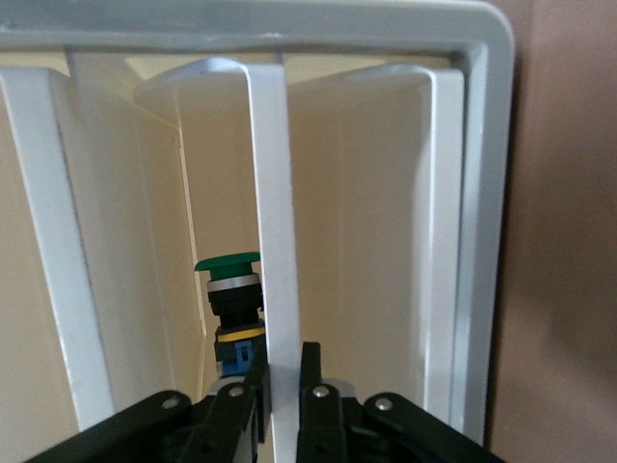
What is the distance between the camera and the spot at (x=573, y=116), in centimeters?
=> About 11.5cm.
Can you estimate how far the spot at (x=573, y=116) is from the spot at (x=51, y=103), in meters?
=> About 0.155m.
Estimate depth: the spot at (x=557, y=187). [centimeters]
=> About 12.3cm from the camera.
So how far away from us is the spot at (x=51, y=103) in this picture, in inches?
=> Around 4.1in.
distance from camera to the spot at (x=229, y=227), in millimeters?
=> That's 414mm.
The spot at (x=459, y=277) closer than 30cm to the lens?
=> yes
